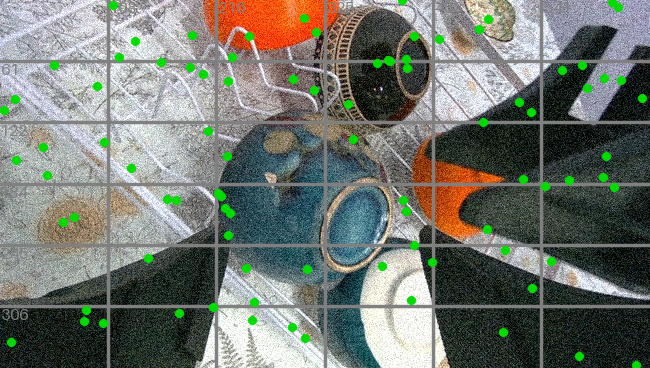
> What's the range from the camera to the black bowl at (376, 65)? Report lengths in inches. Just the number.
10
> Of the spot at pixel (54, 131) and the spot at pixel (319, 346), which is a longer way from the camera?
spot at pixel (319, 346)
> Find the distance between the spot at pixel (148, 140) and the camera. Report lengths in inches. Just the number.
11
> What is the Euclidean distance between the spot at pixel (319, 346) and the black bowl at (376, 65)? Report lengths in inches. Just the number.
9
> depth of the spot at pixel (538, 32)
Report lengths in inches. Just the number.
22
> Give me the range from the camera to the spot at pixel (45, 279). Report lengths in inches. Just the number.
9
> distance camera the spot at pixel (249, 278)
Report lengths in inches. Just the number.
11
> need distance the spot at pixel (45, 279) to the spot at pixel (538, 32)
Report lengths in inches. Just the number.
29
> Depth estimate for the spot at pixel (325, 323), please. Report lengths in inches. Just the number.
10
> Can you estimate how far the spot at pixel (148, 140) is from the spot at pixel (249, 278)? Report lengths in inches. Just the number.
6
